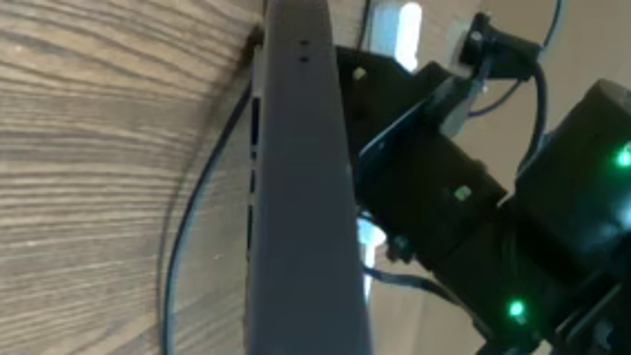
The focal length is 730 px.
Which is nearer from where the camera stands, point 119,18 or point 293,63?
point 293,63

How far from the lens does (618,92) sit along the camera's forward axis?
1.074 ft

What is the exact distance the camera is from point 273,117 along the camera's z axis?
0.323 feet

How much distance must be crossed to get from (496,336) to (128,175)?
0.186 metres

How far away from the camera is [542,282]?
0.338 meters

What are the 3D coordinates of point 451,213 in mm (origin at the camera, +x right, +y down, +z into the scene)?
(63, 17, 349)

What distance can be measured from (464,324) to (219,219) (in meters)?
0.669

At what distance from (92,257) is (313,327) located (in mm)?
264

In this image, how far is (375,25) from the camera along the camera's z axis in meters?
0.590

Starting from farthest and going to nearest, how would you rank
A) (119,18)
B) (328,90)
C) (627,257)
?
(627,257) > (119,18) > (328,90)

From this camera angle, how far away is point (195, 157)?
0.379m

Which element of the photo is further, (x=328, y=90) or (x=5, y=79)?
(x=5, y=79)

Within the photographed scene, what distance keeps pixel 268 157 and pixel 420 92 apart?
0.266 meters

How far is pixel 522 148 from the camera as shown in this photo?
3.161ft

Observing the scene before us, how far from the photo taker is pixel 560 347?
330 millimetres

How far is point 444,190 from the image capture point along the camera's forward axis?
35.2cm

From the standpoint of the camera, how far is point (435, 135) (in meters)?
0.367

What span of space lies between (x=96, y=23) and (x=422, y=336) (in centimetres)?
82.8

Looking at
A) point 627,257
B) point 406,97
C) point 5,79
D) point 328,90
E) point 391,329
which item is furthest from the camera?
point 391,329

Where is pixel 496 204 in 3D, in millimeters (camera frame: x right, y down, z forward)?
(84, 13, 350)

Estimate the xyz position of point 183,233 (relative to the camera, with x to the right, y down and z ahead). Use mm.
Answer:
(-68, 29, 371)

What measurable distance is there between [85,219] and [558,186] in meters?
0.205

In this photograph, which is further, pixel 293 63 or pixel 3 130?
pixel 3 130
